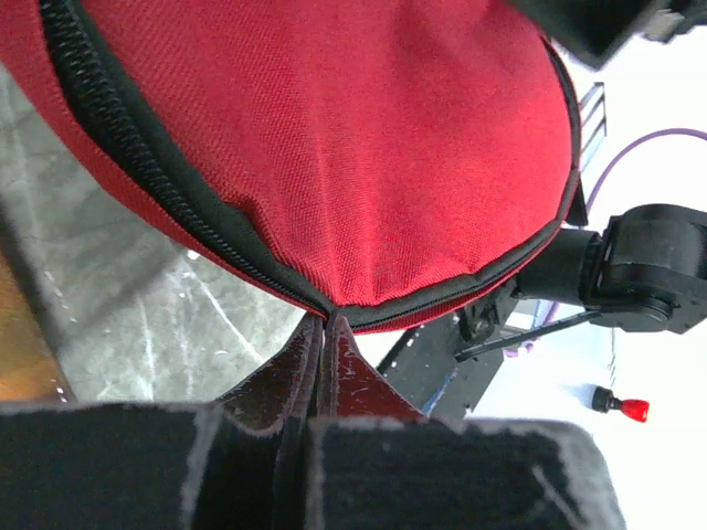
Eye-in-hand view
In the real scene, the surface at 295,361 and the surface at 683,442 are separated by 105 centimetres, point to point.
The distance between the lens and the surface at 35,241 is 15 centimetres.
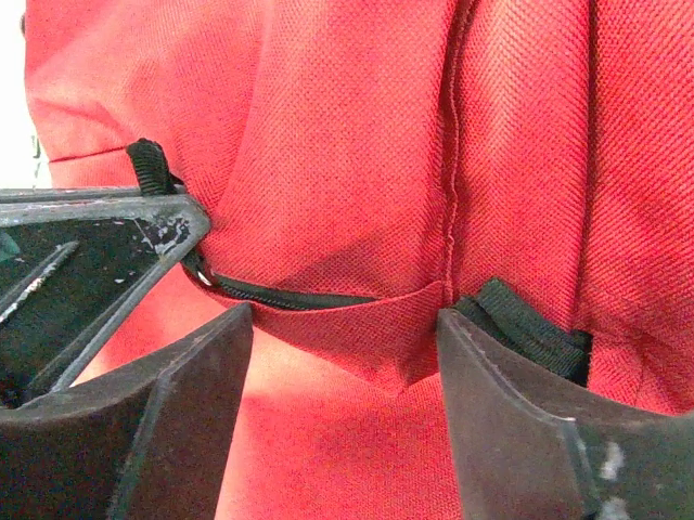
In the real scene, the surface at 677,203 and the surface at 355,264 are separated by 8 centimetres, point to point.
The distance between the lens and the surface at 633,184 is 10 centimetres.
